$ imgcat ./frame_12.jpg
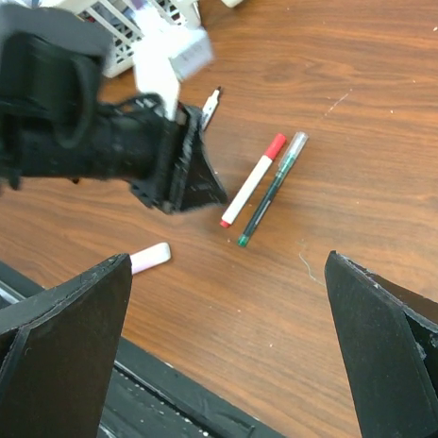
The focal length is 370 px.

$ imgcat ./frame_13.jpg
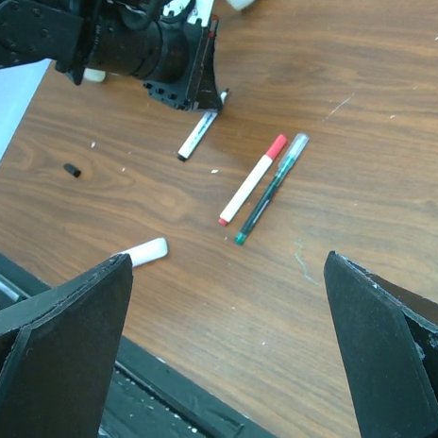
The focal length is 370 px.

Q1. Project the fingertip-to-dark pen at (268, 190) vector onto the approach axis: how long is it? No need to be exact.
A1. ~203 millimetres

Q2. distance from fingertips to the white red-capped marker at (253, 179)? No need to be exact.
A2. ~283 millimetres

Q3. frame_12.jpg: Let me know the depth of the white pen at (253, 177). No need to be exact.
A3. ~422 millimetres

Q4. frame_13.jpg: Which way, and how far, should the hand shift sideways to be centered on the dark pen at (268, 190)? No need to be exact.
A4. 43 millimetres to the right

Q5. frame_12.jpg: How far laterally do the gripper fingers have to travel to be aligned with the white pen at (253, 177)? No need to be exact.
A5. 27 millimetres to the right

